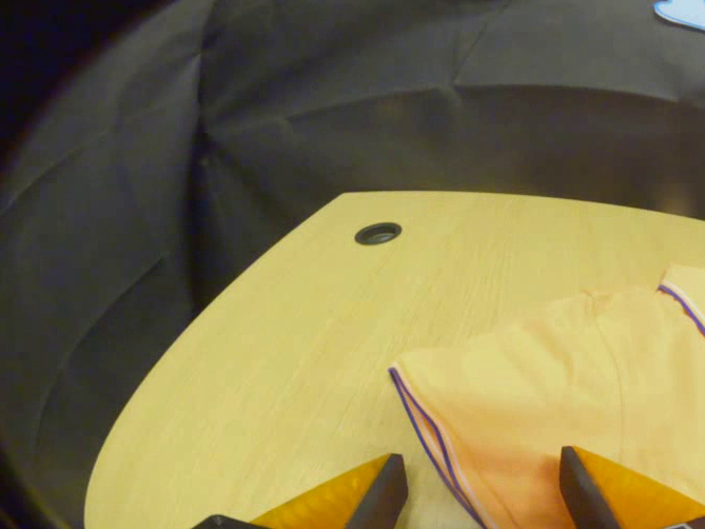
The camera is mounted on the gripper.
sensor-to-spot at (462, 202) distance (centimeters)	44.8
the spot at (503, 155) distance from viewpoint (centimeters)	43.5
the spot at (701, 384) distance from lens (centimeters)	10.4
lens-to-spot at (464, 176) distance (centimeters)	48.7
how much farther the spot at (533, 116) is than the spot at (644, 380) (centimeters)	25.3
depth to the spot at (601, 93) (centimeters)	30.8
